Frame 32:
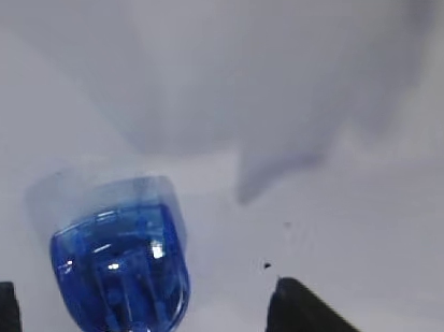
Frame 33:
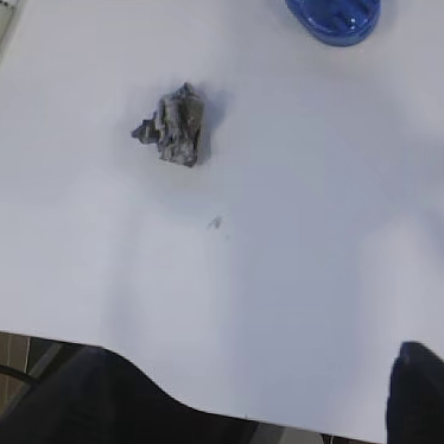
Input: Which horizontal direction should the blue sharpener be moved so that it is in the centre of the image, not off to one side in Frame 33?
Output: left
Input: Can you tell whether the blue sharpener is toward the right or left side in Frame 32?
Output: left
